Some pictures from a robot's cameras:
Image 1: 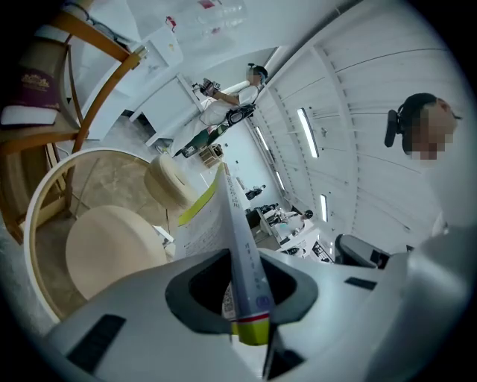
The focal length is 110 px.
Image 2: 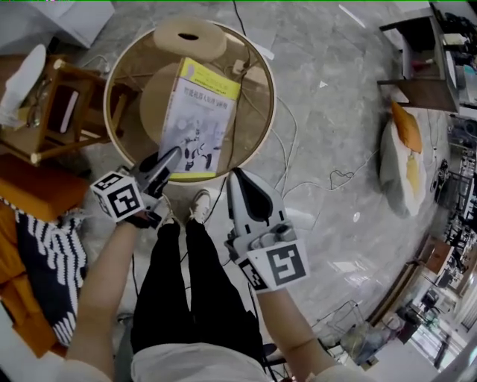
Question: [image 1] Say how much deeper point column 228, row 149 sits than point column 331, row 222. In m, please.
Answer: 1.63 m

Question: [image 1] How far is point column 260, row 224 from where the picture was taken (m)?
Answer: 2.16 m

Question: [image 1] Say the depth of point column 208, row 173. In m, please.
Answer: 3.31 m

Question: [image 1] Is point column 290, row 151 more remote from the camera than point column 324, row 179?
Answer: Yes

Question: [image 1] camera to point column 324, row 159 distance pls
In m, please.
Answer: 2.59 m

